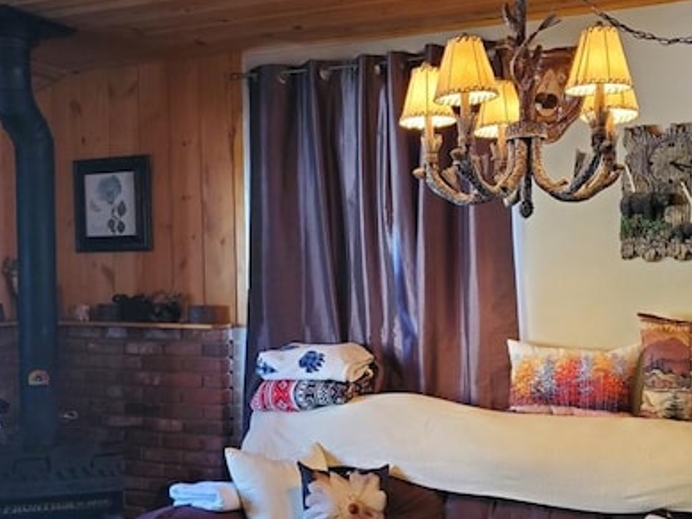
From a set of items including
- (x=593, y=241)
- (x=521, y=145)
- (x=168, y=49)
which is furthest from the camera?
(x=168, y=49)

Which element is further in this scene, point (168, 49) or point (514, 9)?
point (168, 49)

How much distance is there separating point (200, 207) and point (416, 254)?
1124 mm

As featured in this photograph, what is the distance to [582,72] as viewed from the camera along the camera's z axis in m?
2.13

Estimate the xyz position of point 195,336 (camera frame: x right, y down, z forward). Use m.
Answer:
(-0.67, 0.34, 3.94)

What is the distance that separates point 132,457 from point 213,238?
3.61 ft

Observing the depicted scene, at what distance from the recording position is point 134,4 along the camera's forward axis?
3.20 m

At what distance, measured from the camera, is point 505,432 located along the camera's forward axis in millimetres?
3016

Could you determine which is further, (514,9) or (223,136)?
(223,136)

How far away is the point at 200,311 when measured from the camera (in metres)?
3.94

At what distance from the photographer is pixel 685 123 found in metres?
3.10

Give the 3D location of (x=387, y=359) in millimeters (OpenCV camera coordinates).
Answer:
(167, 400, 3500)

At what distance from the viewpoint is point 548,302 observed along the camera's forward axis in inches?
130

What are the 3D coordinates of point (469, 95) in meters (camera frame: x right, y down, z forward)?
(0.31, -0.40, 2.21)

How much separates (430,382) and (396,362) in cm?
16

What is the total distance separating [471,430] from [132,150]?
7.00ft

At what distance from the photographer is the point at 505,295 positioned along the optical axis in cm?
334

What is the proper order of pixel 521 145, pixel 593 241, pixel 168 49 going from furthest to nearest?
pixel 168 49 > pixel 593 241 > pixel 521 145

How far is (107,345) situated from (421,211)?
1.71m

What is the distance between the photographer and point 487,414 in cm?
312

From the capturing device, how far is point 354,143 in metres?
3.62

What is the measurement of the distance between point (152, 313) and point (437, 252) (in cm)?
141
